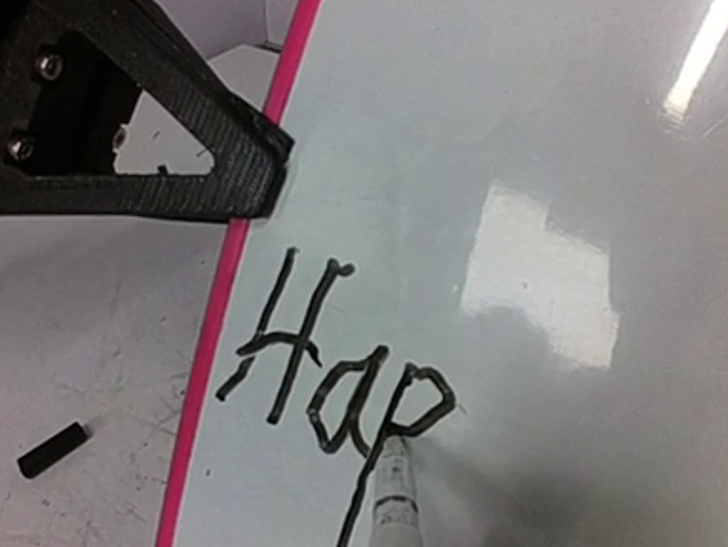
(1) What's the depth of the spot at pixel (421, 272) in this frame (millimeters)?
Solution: About 138 mm.
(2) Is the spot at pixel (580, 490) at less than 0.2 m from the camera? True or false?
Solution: true
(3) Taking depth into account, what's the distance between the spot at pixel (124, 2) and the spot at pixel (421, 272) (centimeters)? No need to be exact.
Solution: ~10 cm
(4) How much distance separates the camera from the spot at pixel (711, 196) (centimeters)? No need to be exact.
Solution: 11 cm from the camera.
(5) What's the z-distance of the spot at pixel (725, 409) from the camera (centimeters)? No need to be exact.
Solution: Maybe 11 cm.
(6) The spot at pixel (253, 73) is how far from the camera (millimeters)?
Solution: 689 mm.
